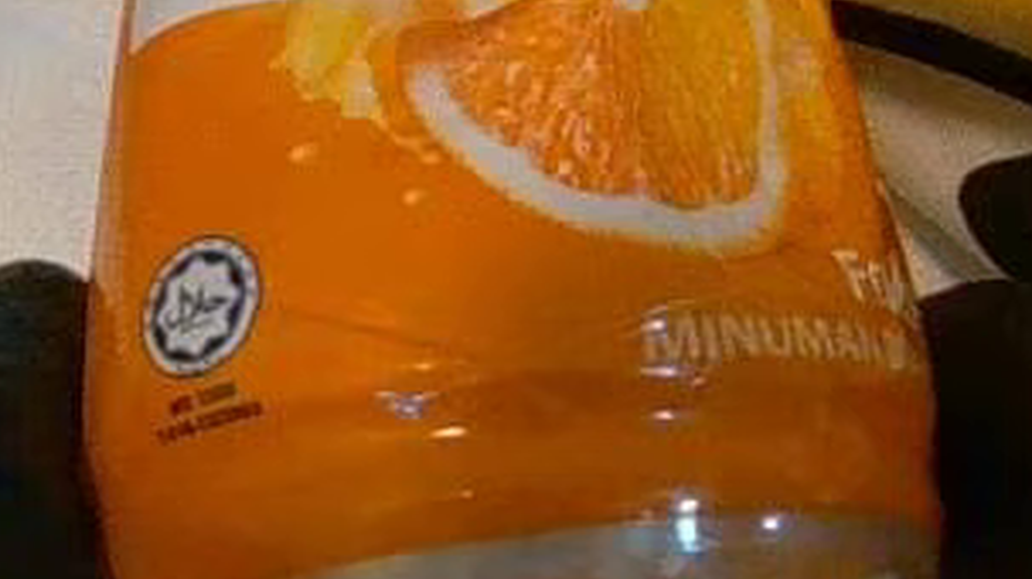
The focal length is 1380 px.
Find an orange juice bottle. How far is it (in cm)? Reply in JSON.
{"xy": [485, 97], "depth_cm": 7.6}
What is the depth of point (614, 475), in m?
0.07
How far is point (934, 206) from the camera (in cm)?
10.9
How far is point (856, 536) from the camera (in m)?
0.07
